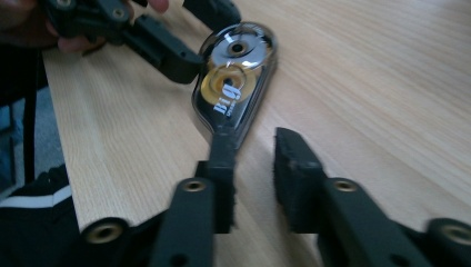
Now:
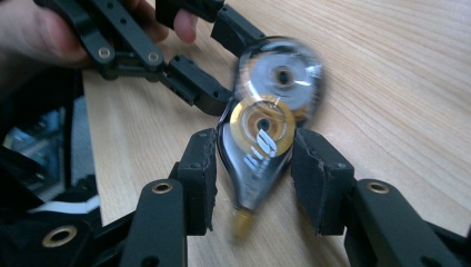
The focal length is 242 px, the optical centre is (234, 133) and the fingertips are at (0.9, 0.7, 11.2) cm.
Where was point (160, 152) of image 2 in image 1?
[134, 134]
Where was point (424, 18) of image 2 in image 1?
[381, 9]
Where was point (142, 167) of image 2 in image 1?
[116, 149]
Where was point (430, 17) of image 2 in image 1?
[386, 8]
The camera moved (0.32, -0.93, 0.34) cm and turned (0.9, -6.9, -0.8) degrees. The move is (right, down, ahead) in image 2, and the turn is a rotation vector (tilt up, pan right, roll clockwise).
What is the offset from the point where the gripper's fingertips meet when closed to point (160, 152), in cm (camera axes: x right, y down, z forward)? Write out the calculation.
Same point in image 1: (134, 134)
Lens distortion: small, but the shift is too small to rely on once the turn is undone
Estimated depth ~ 14.5 cm
Right of the camera = (x - centre x) * depth / focal length = (160 - 234) * 14.5 / 242 = -4.4 cm
Down from the camera = (y - centre y) * depth / focal length = (152 - 133) * 14.5 / 242 = 1.1 cm
From the fingertips = (right, down, depth) - fingertips = (-4.4, 1.1, 14.5) - (0.9, 0.7, 11.2) = (-5.3, 0.4, 3.3) cm
Would the fingertips close on that exact spot? no
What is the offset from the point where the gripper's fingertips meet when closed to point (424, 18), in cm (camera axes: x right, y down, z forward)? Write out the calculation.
Same point in image 1: (381, 9)
Lens distortion: small
Without the rotation = (381, 9) rotated by (-0.9, 6.9, 0.8) degrees = (425, 6)
Parallax in y = 6 - 18 = -12 px
Pixels from centre = 6 - 133 = -127 px
Depth = (focal length * move down - pixels from centre * move ahead) / parallax = (242 * (-0.93) - (-127) * 0.34) / (-12) = (-225.06 - (-43.18)) / (-12) = -181.88 / (-12) = 15.2 cm
Right of the camera = (x - centre x) * depth / focal length = (424 - 234) * 15.2 / 242 = 11.9 cm
Down from the camera = (y - centre y) * depth / focal length = (18 - 133) * 15.2 / 242 = -7.2 cm
From the fingertips = (right, down, depth) - fingertips = (11.9, -7.2, 15.2) - (0.9, 0.7, 11.2) = (11.0, -7.9, 4.0) cm
Would the fingertips close on that exact spot? no
